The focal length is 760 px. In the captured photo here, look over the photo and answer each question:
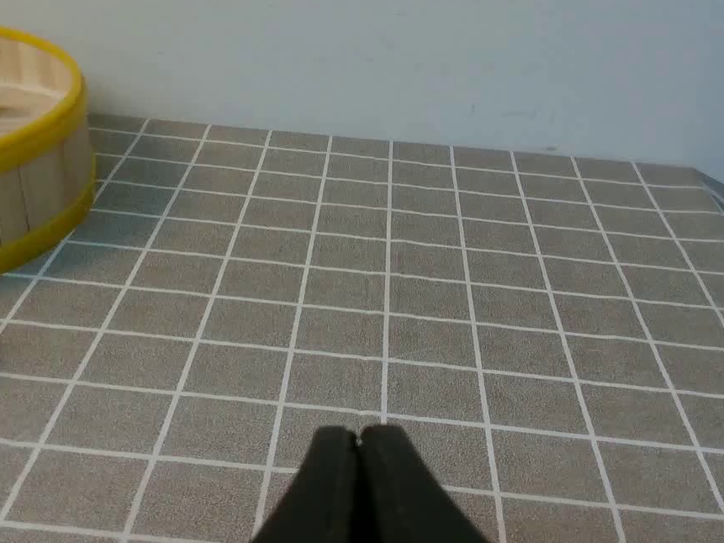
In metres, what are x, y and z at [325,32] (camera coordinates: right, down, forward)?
(-0.027, -0.177, 0.566)

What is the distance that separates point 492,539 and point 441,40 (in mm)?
388

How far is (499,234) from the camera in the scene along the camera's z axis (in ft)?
1.64

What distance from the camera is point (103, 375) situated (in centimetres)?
35.1

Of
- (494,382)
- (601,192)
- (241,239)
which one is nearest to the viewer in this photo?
(494,382)

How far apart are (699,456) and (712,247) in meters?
0.21

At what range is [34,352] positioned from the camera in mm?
360

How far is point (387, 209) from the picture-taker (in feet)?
1.70

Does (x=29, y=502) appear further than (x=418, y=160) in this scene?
No

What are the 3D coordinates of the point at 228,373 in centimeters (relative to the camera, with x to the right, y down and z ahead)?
(-6.4, 4.9, 36.1)

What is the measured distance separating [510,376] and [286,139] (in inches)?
11.89

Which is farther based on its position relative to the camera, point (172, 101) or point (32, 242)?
point (172, 101)

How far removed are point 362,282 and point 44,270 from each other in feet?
0.58

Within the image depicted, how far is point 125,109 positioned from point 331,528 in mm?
573

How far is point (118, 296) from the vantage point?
0.40 metres

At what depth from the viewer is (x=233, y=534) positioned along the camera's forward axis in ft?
0.94

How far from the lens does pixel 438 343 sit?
0.40 metres

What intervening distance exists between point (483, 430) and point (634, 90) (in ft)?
1.17

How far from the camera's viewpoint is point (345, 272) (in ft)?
1.46

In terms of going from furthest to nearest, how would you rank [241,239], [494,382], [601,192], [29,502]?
[601,192]
[241,239]
[494,382]
[29,502]

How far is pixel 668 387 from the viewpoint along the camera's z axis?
0.39 m

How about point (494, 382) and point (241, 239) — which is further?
point (241, 239)

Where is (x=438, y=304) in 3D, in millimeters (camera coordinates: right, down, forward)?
(43, 19, 427)
